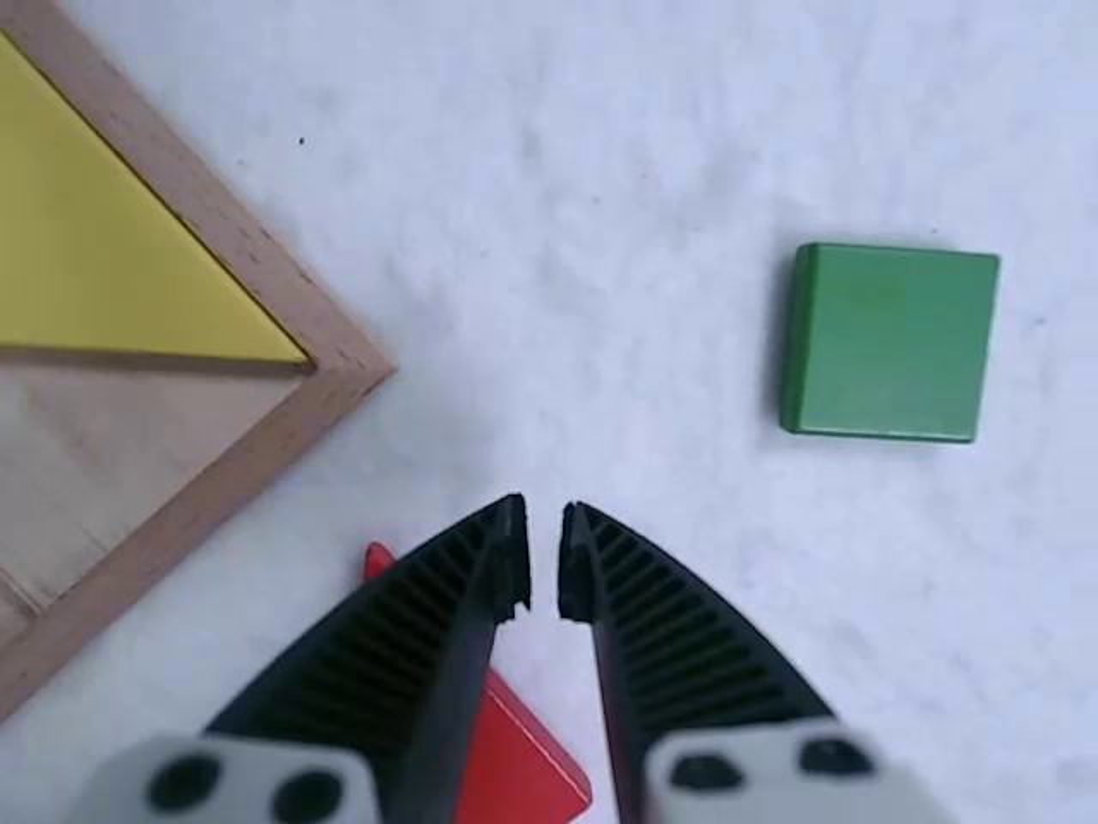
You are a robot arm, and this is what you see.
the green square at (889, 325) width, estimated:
0.034 m.
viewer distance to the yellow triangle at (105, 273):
0.133 m.
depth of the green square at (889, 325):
0.140 m.
